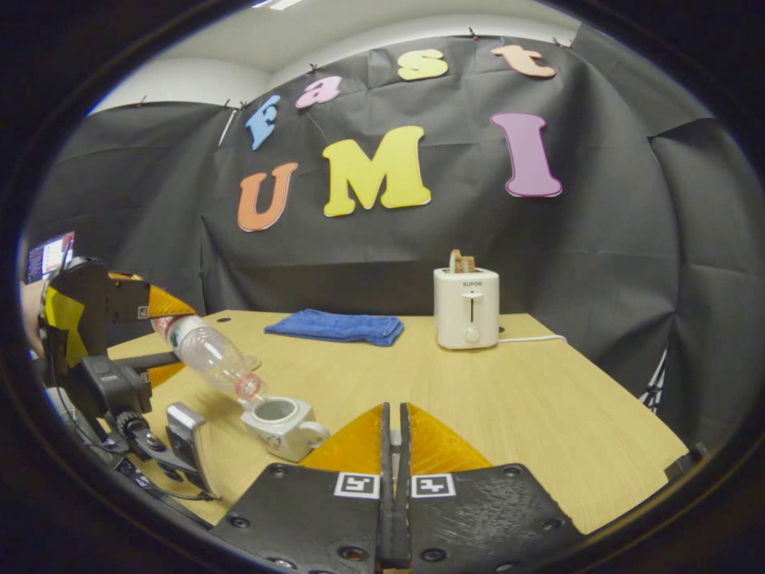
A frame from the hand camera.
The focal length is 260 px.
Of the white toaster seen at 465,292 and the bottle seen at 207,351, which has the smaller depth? the bottle
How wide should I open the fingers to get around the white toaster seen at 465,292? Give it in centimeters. 12.8 cm
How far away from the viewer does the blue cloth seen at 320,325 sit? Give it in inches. 26.0 in
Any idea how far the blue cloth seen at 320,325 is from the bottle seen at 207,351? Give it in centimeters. 45.4 cm
